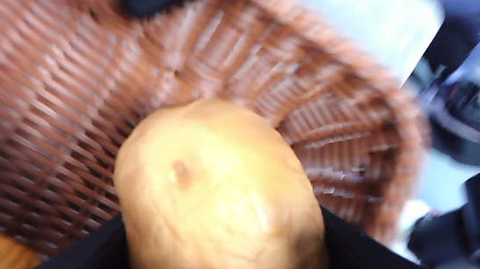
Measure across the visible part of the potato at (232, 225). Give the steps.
Actual size ≈ 5.2 cm
Opposite edges: (127, 236), (321, 216)
Apparent size = sqrt((321 - 127)^2 + (236 - 216)^2) = 195 px
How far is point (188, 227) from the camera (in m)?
0.09
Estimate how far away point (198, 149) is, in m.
0.09
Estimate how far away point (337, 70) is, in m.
0.19
